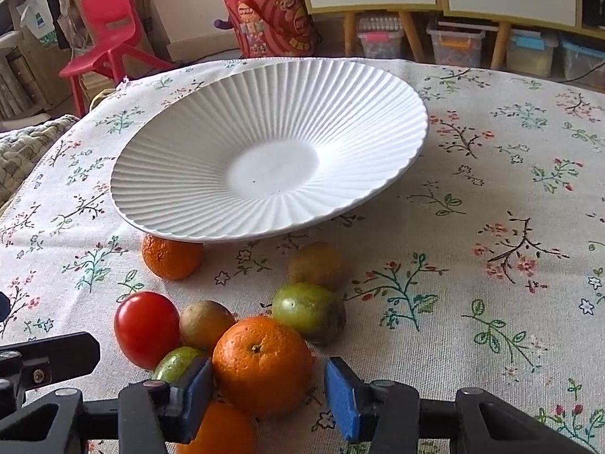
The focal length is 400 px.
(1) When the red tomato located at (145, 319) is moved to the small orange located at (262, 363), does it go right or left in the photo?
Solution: right
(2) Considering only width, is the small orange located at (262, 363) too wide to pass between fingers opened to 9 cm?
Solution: no
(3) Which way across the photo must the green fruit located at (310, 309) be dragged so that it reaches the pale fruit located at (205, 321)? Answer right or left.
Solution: left
